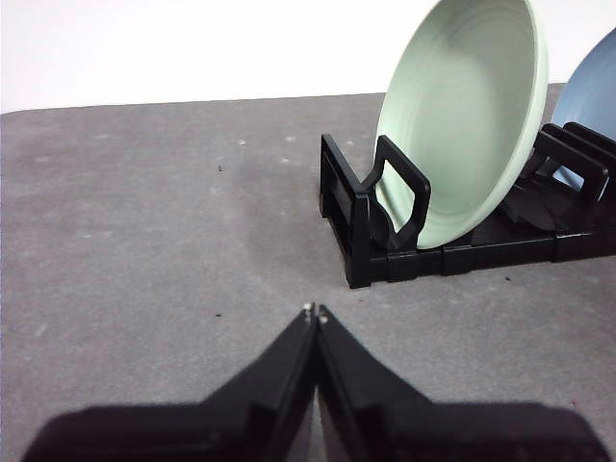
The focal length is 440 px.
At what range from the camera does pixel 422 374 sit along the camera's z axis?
26.2cm

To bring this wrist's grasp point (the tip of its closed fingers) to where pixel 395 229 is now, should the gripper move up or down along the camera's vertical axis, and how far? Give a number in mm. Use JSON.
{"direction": "up", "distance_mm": 31}

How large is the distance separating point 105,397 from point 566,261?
346 millimetres

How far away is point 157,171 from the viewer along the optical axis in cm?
49.1

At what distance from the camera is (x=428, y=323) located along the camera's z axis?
0.296m

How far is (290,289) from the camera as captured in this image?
1.068 feet

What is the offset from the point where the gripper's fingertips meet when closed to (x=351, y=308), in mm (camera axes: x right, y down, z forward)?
(25, 25, 186)

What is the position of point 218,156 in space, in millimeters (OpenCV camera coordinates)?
(-118, -91, 530)

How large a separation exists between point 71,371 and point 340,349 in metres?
0.227

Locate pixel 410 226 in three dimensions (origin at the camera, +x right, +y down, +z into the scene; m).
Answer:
(0.072, -0.004, 0.332)

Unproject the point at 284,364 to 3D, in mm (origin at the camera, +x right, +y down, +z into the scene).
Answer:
(-7, 28, 93)

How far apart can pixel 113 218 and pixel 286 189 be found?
0.554 feet

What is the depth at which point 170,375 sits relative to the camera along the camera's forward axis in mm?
258

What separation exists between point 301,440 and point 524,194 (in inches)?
14.21

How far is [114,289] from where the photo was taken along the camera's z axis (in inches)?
12.64

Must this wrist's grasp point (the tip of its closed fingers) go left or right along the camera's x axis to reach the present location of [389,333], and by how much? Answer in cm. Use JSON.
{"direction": "right", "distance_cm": 4.8}

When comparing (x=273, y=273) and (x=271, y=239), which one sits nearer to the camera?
(x=273, y=273)

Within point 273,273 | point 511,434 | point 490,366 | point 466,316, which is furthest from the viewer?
point 273,273

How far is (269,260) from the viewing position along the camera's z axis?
1.165 ft

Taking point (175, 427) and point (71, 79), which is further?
point (71, 79)

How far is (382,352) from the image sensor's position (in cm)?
27.5

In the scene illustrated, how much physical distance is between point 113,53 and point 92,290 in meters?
0.486

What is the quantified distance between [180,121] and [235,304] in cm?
40.5

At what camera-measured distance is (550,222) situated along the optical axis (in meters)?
0.361

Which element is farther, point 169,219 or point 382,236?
point 169,219

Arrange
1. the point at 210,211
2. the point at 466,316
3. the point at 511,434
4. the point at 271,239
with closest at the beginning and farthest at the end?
the point at 511,434
the point at 466,316
the point at 271,239
the point at 210,211

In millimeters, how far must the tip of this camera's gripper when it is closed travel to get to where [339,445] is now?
37
